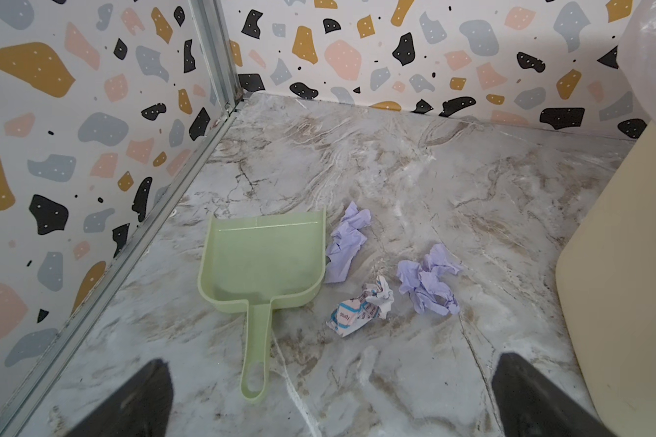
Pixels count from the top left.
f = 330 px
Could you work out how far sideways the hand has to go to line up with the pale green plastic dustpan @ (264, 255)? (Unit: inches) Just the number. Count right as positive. -2.7
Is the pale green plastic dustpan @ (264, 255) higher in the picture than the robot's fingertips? yes
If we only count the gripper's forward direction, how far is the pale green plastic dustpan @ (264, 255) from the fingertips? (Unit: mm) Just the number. 223
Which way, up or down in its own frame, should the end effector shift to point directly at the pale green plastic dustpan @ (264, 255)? down
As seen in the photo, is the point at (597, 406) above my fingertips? no
